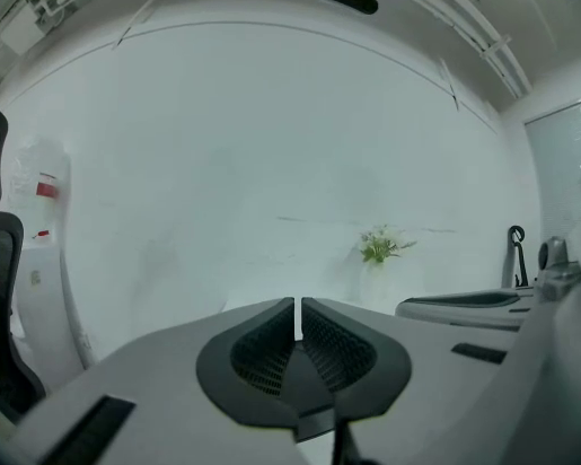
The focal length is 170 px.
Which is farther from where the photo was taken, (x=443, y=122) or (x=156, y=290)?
(x=443, y=122)

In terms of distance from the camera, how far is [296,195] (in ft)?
1.952

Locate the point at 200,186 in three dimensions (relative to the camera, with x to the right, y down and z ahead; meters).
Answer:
(-0.317, -0.156, 0.547)

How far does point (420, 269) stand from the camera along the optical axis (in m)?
0.682

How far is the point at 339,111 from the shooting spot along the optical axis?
2.009 feet

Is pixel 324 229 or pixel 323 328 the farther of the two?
pixel 324 229

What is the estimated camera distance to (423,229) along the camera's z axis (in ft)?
2.232

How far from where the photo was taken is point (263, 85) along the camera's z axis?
56.3 centimetres

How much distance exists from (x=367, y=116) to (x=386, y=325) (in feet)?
2.814

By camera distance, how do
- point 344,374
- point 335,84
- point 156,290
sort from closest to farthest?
point 344,374 → point 156,290 → point 335,84

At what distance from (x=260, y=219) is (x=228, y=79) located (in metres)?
0.621

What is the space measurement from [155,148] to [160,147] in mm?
26

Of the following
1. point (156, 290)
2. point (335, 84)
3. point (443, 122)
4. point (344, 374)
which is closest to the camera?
point (344, 374)

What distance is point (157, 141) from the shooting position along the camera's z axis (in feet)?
1.685

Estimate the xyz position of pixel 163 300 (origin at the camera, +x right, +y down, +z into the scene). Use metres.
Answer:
(-0.468, 0.258, 0.534)

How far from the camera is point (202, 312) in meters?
0.555

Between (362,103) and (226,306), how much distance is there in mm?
1032

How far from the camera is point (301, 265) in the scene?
60.4 cm

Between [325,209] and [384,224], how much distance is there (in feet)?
0.876

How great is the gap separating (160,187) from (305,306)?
67.0 cm

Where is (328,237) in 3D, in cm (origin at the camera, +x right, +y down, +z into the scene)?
(14.0, 2.0, 61.5)

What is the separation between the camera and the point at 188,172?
539 millimetres

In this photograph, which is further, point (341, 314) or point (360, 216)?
point (360, 216)
